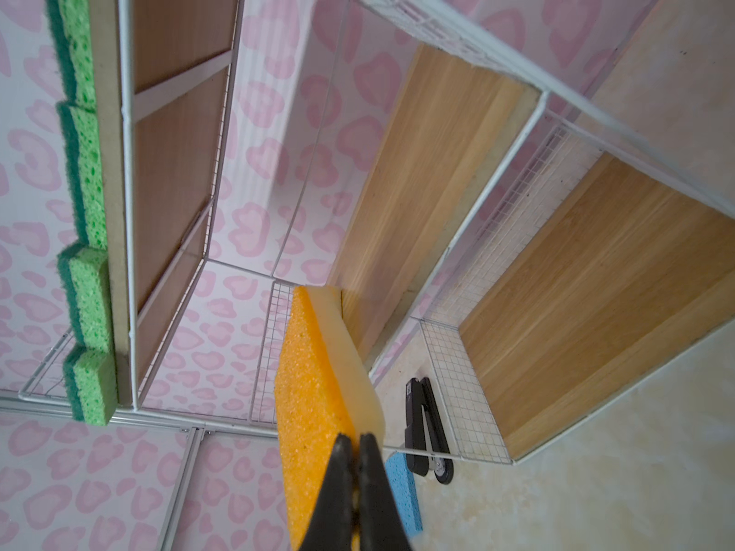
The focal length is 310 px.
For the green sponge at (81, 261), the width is 23mm.
